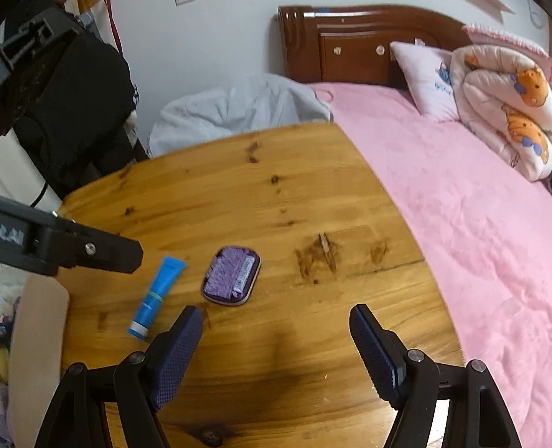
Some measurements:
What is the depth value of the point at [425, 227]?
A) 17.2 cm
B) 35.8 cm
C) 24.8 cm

B) 35.8 cm

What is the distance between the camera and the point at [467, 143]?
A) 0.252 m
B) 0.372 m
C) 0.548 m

C) 0.548 m

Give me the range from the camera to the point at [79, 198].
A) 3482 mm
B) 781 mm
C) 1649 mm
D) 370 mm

D) 370 mm

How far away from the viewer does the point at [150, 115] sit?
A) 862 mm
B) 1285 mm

A) 862 mm

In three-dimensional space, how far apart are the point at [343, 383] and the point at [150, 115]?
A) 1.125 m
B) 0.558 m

A) 1.125 m

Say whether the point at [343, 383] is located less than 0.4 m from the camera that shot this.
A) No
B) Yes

B) Yes

